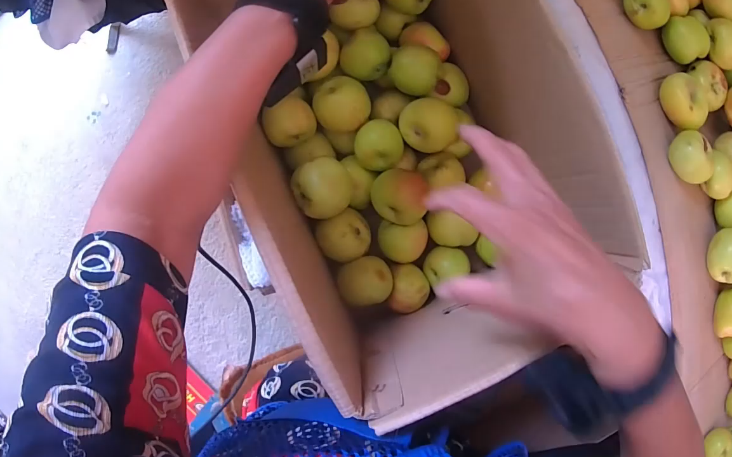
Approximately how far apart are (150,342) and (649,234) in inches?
18.54

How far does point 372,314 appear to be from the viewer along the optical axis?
508mm

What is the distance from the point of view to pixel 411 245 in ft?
1.481

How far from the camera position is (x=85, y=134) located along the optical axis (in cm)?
69.5

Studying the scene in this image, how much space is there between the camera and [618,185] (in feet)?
0.895

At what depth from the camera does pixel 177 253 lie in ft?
0.739

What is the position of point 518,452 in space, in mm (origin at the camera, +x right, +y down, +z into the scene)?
(200, 286, 413)

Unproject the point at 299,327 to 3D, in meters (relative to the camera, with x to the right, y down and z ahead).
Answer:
(-0.047, 0.070, 0.266)

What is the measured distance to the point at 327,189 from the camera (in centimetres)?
39.9

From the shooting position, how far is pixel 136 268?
18.2 centimetres

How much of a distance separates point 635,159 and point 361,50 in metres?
0.325

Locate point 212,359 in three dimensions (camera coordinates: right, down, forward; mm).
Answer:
(-327, 282, 756)

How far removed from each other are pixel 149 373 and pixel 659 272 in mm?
498

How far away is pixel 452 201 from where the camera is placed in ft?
0.769

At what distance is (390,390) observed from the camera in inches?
11.94

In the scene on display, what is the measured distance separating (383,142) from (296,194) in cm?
11.0
